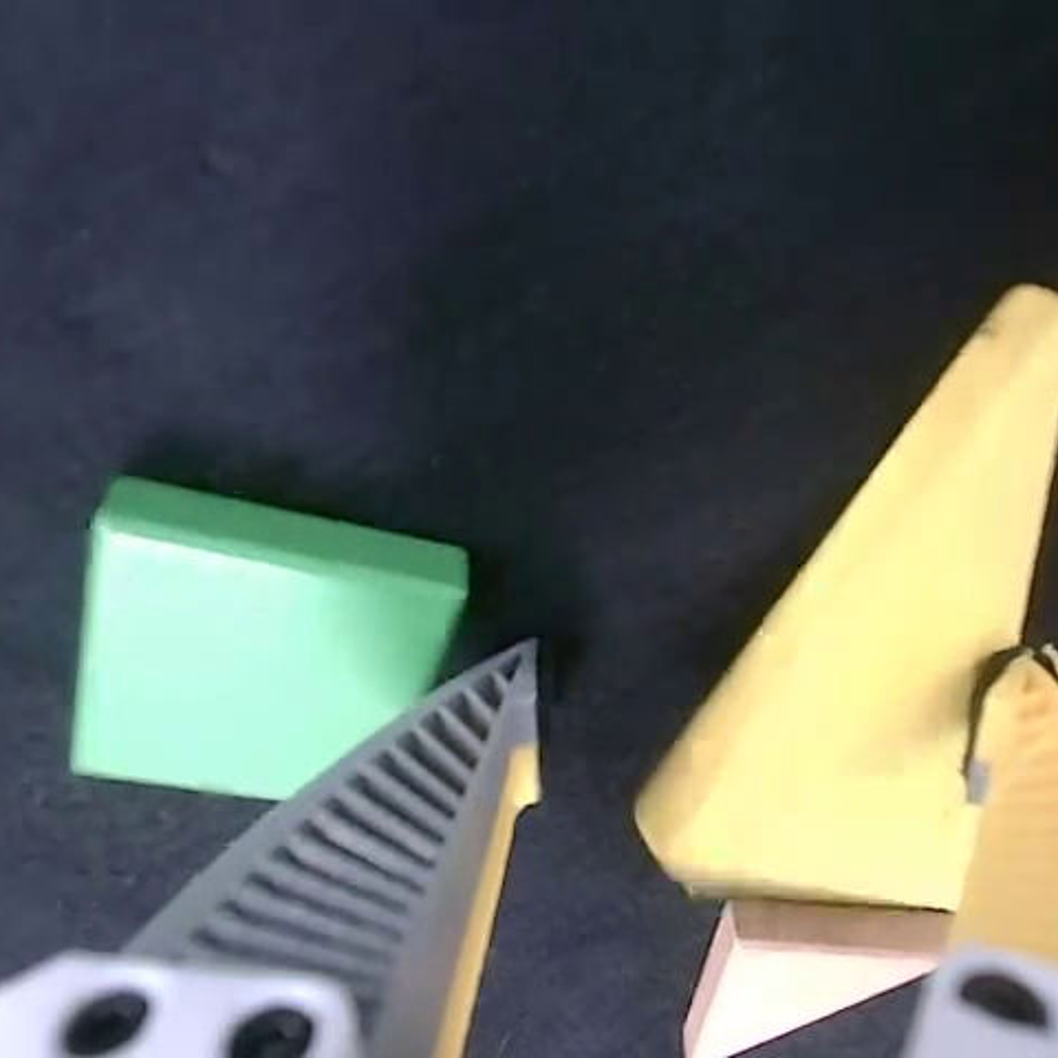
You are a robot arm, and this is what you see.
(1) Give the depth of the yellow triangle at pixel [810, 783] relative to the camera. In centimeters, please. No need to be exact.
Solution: 14 cm or so.
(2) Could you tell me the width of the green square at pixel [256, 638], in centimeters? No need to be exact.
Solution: Around 4 cm across.
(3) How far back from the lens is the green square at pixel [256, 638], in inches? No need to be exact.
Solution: It's about 4 in away.
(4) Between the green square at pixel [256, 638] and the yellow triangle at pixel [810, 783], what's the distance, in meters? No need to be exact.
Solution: Close to 0.08 m.
